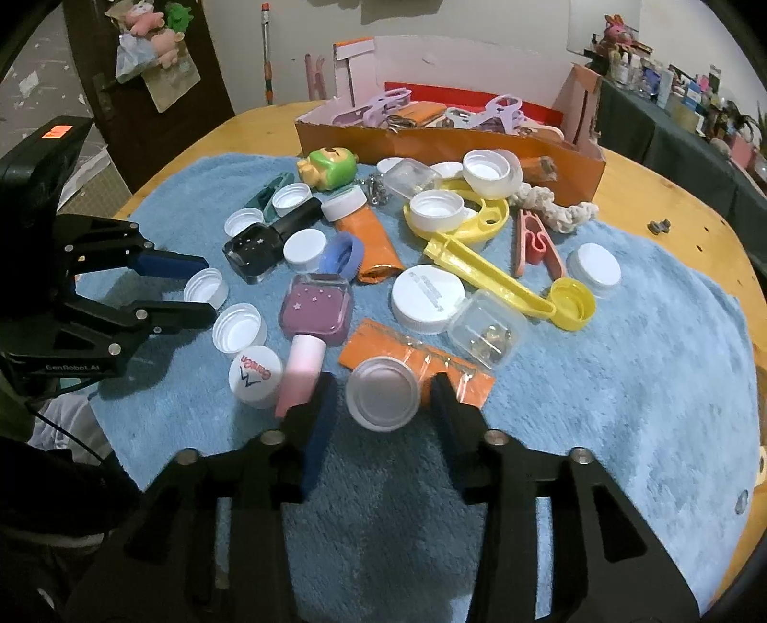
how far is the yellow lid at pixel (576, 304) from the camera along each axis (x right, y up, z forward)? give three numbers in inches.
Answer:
[4.5, 0.0, 5.7]
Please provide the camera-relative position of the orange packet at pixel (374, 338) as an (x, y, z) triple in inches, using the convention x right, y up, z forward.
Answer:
[-0.1, -0.6, 5.5]
